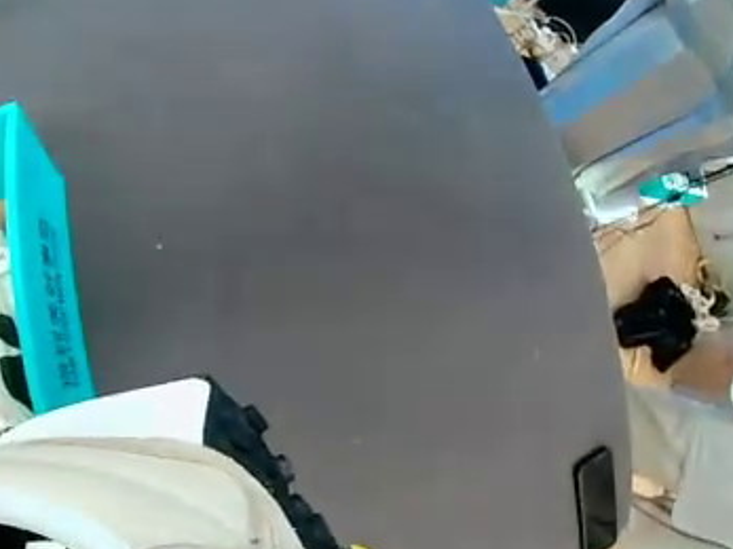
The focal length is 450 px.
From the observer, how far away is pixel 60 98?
384 millimetres

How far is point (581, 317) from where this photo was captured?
0.55m

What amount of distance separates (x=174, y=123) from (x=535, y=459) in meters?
0.55

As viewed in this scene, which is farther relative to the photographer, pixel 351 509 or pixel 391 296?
pixel 391 296

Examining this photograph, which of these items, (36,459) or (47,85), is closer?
(36,459)

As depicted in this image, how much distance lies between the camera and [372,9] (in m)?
0.56

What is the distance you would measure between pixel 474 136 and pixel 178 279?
1.308 feet

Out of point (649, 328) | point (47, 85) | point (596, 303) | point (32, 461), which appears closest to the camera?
point (32, 461)

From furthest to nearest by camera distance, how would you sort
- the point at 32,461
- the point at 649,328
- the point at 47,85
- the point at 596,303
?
the point at 649,328, the point at 596,303, the point at 47,85, the point at 32,461

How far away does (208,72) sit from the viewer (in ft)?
1.47

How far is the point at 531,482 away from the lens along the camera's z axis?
1.542 ft

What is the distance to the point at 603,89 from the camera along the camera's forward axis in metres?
0.78

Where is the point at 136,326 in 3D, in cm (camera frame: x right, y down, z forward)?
(-20.6, 4.0, 36.2)

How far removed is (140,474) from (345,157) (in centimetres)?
44.3

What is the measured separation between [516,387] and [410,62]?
0.43 meters

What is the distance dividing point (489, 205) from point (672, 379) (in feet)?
6.00

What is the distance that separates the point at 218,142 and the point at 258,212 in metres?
0.09

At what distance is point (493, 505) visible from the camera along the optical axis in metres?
0.45

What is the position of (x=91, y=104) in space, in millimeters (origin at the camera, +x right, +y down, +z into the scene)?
(-282, -203, 395)

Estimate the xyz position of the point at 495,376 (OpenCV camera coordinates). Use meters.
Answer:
(0.147, 0.110, 0.480)

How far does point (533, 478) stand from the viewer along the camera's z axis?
472mm

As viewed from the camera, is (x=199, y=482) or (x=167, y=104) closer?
(x=199, y=482)

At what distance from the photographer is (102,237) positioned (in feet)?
1.21
